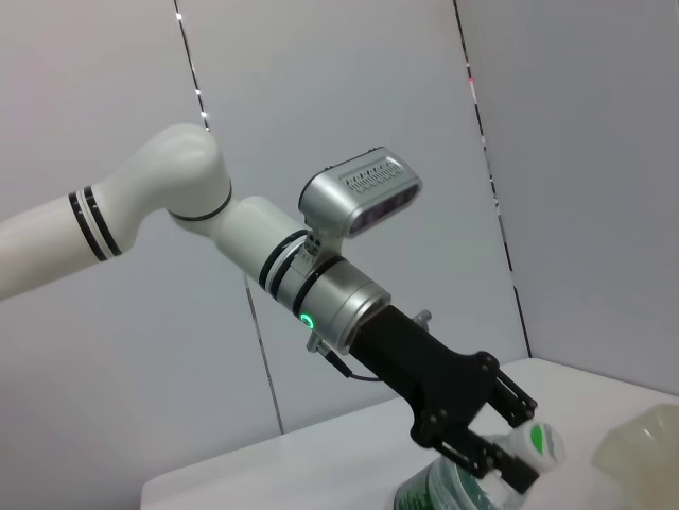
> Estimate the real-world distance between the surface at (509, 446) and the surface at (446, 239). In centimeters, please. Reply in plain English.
The real-world distance between the surface at (509, 446) and the surface at (446, 239) is approximately 55.9 cm.
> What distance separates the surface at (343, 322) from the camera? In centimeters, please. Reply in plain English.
The surface at (343, 322) sits 48.2 cm from the camera.
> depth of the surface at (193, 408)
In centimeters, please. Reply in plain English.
From the viewpoint of this photo, the surface at (193, 408) is 89.5 cm away.
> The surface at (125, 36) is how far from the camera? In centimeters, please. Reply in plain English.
The surface at (125, 36) is at a depth of 85.8 cm.
